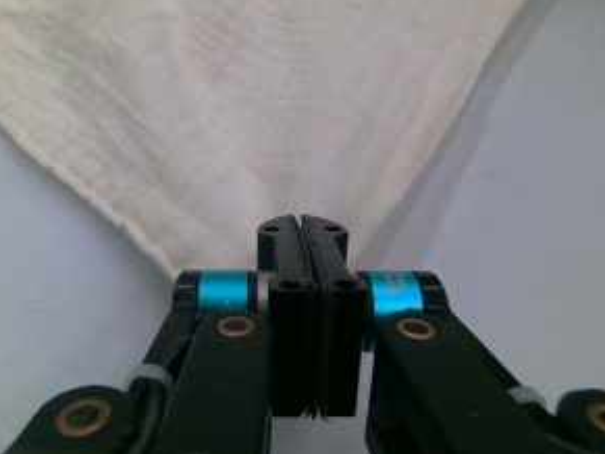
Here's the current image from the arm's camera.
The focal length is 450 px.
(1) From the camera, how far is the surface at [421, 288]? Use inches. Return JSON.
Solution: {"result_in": 3.3}
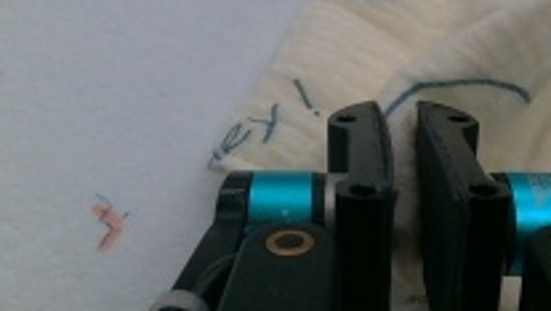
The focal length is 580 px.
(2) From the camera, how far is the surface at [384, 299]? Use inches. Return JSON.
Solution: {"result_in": 3.2}
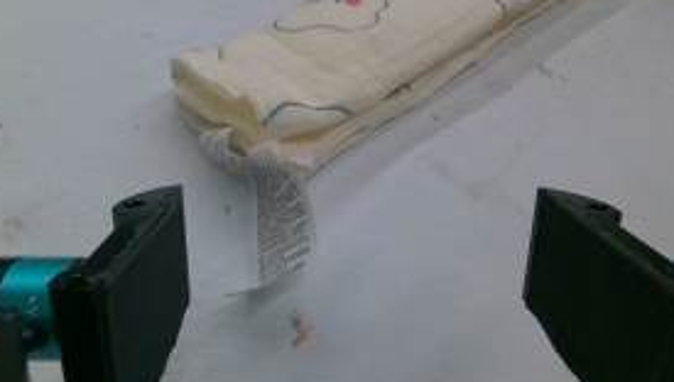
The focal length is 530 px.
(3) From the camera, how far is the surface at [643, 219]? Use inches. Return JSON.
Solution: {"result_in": 8.5}
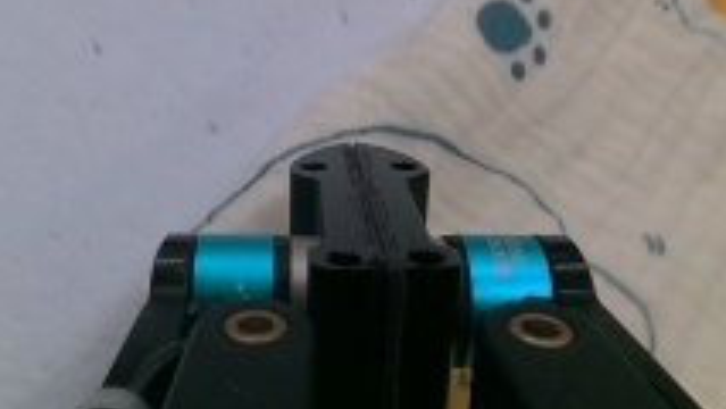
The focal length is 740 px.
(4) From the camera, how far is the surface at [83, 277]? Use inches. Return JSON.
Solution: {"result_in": 4.8}
